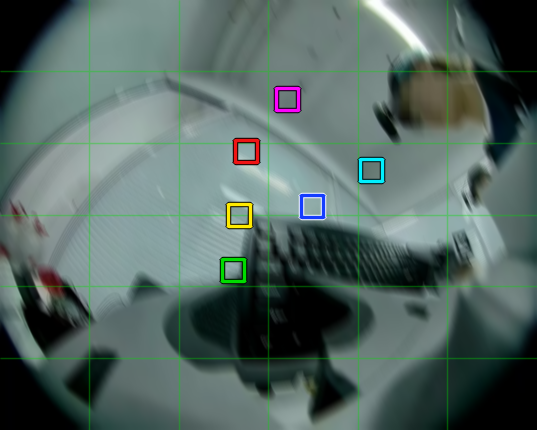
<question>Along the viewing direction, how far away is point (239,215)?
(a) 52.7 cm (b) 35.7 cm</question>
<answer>(a)</answer>
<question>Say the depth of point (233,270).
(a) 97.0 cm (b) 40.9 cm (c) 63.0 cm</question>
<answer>(b)</answer>
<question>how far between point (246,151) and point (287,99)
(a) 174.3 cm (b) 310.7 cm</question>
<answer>(a)</answer>
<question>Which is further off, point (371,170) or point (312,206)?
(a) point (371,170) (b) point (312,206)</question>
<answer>(a)</answer>
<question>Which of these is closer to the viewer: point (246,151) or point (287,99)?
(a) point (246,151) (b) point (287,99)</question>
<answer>(a)</answer>
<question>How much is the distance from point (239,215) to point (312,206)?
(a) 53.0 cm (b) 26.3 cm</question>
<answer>(a)</answer>
